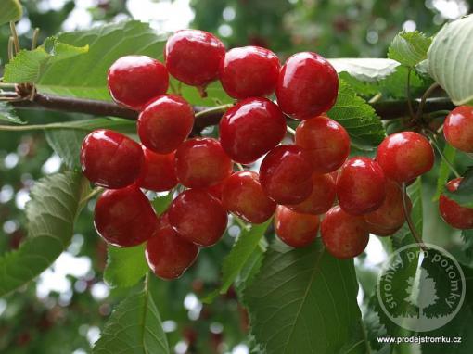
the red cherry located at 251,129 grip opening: 2.1 cm
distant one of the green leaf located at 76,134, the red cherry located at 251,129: the green leaf
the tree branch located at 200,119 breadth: 0.7 cm
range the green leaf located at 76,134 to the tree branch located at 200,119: 6.7 cm
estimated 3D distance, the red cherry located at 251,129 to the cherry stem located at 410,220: 6.4 cm
